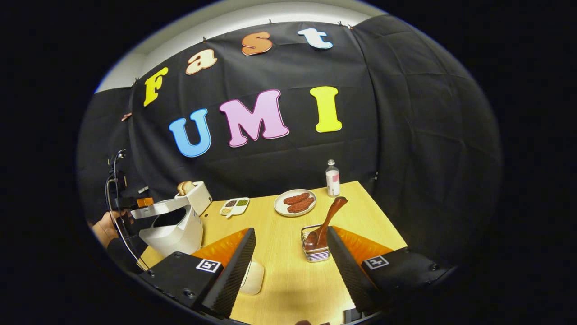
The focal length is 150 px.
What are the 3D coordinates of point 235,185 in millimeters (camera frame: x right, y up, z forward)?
(-352, -144, 880)

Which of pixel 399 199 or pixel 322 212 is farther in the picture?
pixel 399 199

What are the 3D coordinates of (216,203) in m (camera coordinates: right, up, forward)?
(-0.465, -0.268, 0.801)

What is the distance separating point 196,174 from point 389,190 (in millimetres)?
1334

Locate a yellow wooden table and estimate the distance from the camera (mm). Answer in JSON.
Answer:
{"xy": [288, 271], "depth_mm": 308}

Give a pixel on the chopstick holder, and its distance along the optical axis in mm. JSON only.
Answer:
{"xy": [315, 252], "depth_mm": 314}

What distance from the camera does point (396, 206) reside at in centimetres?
74.8

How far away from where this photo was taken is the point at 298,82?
2.225ft

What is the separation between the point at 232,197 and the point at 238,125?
535mm

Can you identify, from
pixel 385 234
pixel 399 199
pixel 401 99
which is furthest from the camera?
pixel 399 199

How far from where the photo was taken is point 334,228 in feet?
0.42

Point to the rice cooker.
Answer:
[174,225]

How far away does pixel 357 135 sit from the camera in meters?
0.80

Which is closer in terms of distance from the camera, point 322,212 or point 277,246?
point 277,246

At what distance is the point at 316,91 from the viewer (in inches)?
27.60

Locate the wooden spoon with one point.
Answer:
[326, 223]

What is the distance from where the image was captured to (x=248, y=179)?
868 millimetres

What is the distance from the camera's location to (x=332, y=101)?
2.375 feet

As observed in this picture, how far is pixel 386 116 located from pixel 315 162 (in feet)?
1.89

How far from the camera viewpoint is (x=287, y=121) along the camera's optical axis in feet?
2.48

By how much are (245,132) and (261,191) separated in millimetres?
426
